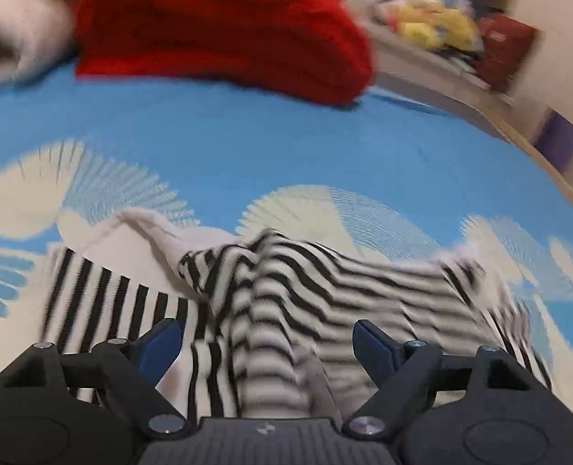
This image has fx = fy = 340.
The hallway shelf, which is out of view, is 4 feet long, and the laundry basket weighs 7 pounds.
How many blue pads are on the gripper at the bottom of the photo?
There are two blue pads on the gripper.
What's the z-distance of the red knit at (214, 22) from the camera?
48.7 cm.
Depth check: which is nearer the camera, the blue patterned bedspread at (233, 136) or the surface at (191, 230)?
The surface at (191, 230).
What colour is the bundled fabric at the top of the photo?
The bundled fabric at the top is red.
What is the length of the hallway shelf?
The hallway shelf is 4 feet long.
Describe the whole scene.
A dark gripper reaches towards a crumpled striped garment lying on a patterned bedspread. Another bundle of fabric rests further back on the bed, and some blurry items are visible in the background at the top right.
